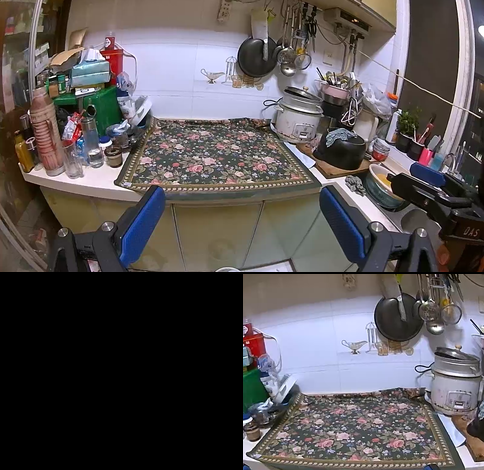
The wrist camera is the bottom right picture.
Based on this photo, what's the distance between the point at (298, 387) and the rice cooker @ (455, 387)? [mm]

775 mm

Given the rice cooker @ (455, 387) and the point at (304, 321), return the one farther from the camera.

the point at (304, 321)

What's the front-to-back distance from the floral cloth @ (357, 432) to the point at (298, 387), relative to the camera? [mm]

332 mm

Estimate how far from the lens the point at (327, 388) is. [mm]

1029 mm

